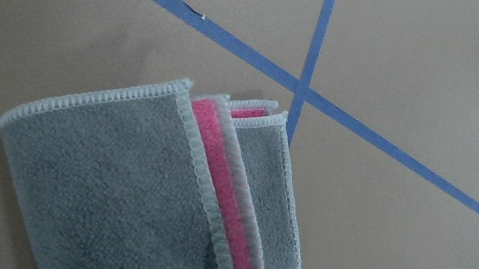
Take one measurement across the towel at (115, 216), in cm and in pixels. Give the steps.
Physical span ≈ 12.2 cm
Opposite edges: (27, 230), (264, 195)
Span in pixels = √((264 − 27)² + (230 − 195)²) = 240 px
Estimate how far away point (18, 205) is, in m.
0.199
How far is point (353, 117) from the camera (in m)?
0.329
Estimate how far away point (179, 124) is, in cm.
20.5
